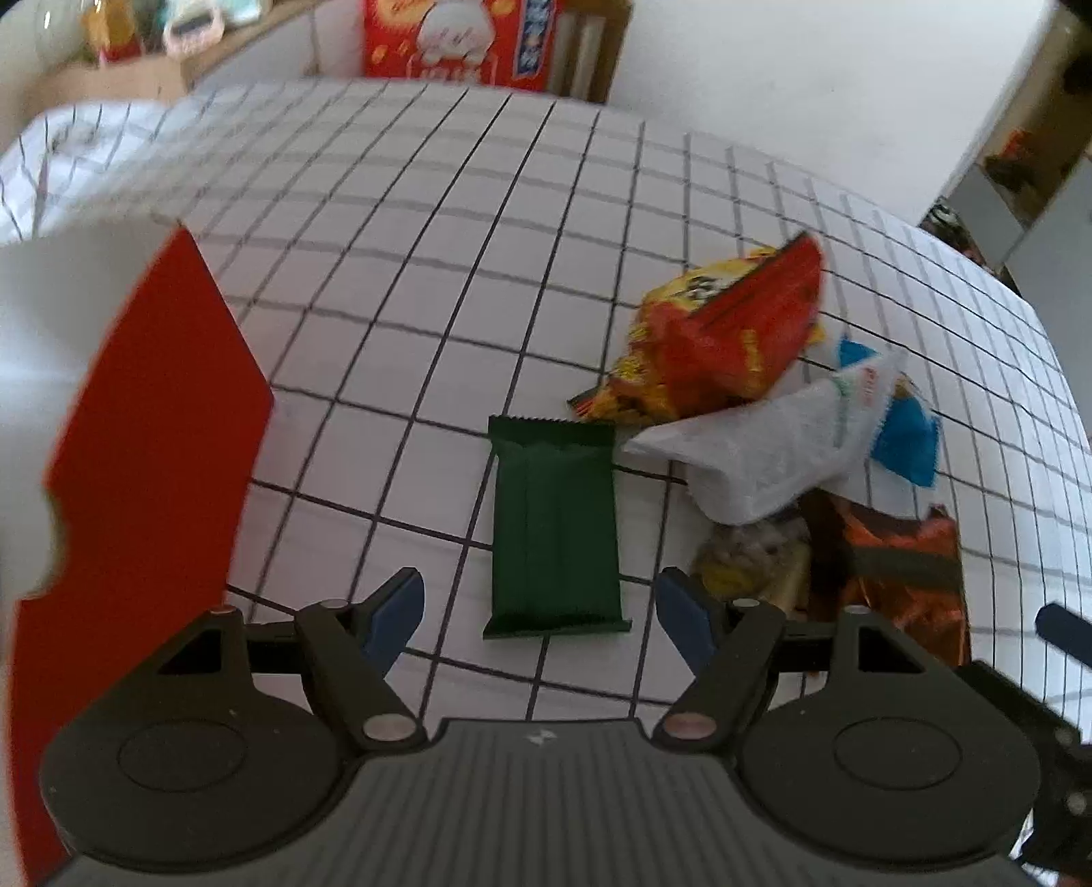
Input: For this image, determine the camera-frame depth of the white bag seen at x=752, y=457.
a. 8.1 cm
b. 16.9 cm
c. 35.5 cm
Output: b
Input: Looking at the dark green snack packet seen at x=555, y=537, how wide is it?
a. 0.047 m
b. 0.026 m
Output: a
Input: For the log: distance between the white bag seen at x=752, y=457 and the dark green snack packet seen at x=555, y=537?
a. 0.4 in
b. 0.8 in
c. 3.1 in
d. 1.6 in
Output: c
